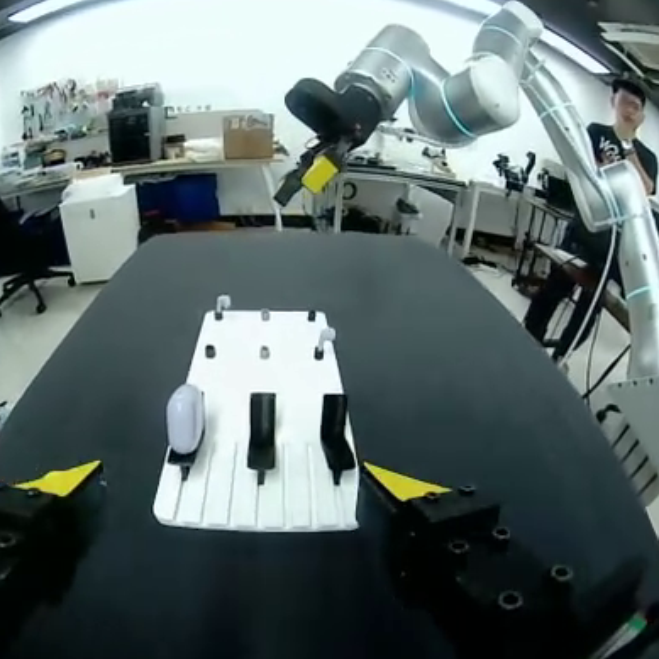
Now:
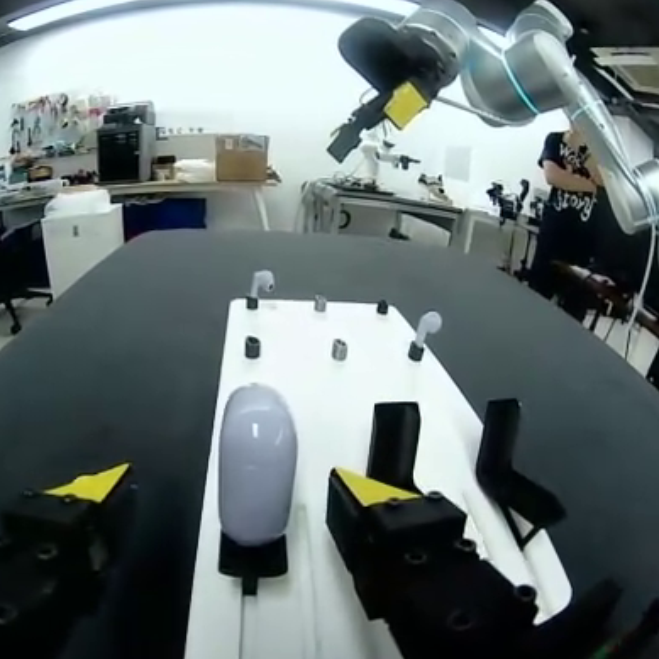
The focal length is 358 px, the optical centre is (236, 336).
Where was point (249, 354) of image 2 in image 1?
[209, 356]
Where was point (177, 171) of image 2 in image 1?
[186, 150]
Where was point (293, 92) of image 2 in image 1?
[298, 67]
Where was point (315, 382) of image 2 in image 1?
[244, 375]
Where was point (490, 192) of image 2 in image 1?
[496, 163]
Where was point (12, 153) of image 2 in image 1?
[25, 139]
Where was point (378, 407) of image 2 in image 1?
[253, 396]
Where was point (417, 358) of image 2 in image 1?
[319, 358]
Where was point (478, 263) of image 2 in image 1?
[439, 259]
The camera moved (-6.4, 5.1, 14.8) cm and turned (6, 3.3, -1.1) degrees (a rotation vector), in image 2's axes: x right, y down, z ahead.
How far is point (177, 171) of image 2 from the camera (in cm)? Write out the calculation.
In image 1: (186, 150)
Lens distortion: too large to triangulate
Estimated depth: about 236.7 cm
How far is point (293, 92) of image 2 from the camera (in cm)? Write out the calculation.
In image 1: (298, 67)
Lens distortion: too large to triangulate
Estimated depth: about 245.0 cm
